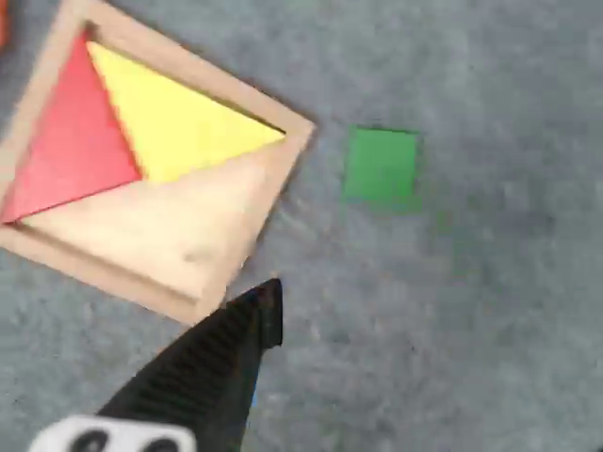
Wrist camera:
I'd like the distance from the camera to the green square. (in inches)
about 9 in
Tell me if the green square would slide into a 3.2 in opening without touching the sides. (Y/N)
Y
